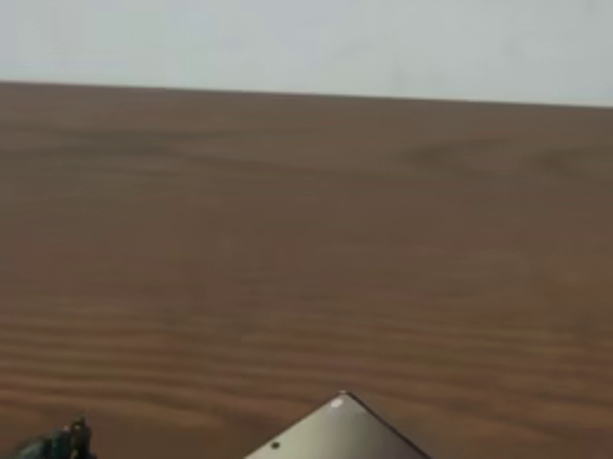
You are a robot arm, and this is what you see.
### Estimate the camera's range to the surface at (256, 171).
51.9cm

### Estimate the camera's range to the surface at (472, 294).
39.3cm

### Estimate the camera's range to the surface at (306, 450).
30.5cm

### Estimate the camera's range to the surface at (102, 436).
33.5cm

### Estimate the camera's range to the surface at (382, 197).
48.3cm

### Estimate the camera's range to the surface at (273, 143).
55.6cm

